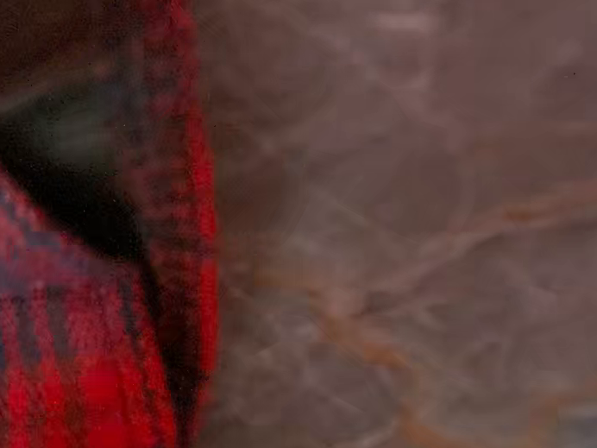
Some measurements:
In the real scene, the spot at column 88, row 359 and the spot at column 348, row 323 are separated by 3 centimeters, point to point.
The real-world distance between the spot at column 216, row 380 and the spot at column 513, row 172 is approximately 4 centimeters.
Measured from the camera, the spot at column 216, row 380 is 7 centimeters away.
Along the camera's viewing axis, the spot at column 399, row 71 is 6 centimeters out.
